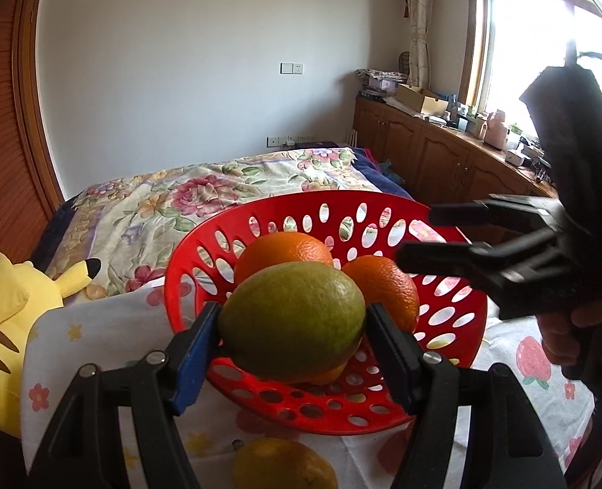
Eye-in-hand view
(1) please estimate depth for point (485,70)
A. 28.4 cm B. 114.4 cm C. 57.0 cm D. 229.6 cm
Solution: B. 114.4 cm
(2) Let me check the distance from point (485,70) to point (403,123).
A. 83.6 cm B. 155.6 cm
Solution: A. 83.6 cm
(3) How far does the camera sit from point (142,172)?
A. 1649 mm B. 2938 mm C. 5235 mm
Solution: A. 1649 mm
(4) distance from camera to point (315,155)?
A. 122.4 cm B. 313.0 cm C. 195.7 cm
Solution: A. 122.4 cm
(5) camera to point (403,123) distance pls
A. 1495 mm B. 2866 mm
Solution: A. 1495 mm
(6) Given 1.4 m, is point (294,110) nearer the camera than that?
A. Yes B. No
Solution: B. No
